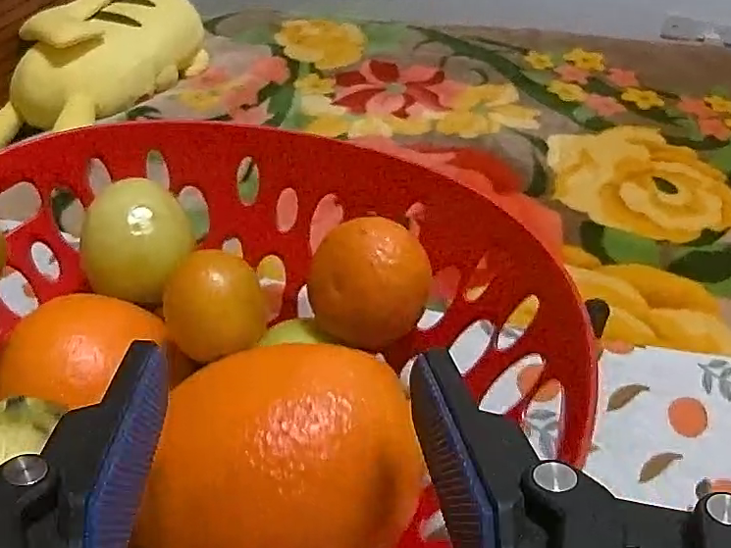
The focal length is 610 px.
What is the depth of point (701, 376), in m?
0.23
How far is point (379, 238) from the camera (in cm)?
20.6
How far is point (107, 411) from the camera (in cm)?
9.5
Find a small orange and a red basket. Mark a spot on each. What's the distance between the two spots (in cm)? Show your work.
Small orange: at (213, 301), depth ≈ 18.3 cm
Red basket: at (511, 258), depth ≈ 18.7 cm
Offset in the image plane ≈ 9.6 cm
Depth offset = 18.7 - 18.3 = 0.4 cm
Total distance = sqrt(offset in the image plane^2 + depth offset^2) = sqrt(9.6^2 + 0.4^2) = 9.6 cm
